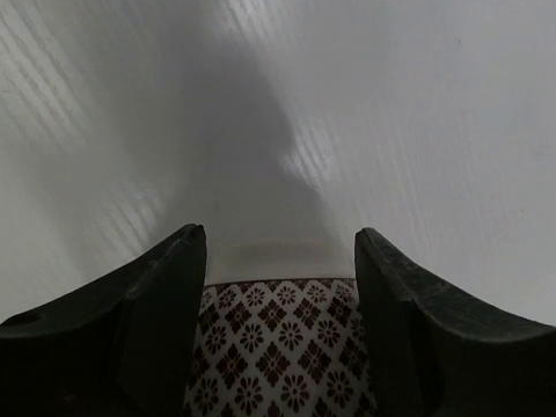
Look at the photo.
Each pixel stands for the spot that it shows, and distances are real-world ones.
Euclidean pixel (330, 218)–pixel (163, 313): 10.9 cm.
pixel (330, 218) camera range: 20.4 cm.
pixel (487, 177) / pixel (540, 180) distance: 3.1 cm.
